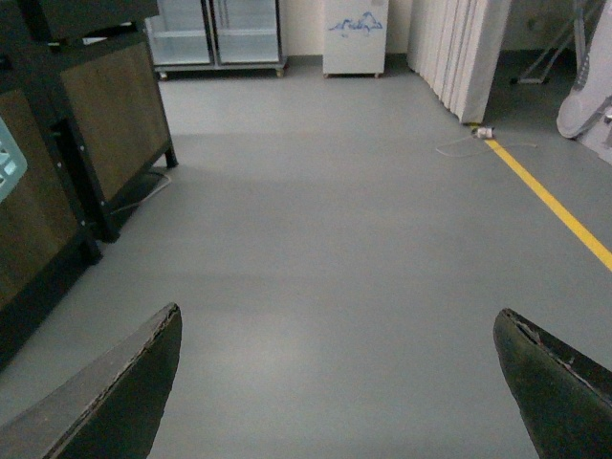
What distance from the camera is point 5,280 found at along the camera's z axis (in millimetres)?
871

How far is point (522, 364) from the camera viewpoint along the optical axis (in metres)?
0.09

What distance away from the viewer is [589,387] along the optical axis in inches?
2.77

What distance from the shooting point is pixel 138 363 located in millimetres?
76

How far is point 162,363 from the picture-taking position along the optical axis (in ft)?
0.28

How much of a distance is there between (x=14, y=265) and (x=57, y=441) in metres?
1.07

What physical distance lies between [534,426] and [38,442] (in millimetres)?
97

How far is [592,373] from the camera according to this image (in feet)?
0.24

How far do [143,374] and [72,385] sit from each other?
0.01m

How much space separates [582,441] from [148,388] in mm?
87

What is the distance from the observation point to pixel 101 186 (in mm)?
1211

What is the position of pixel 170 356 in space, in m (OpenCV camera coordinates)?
(-0.032, 0.029, 0.090)

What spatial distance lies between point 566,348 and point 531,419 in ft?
0.06

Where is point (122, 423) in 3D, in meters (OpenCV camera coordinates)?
(-0.036, 0.037, 0.073)

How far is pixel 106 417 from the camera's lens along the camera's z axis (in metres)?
0.07

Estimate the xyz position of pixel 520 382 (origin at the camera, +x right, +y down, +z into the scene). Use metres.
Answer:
(0.050, 0.035, 0.088)

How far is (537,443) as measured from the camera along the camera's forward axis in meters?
0.08

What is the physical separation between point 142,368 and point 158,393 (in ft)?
0.04
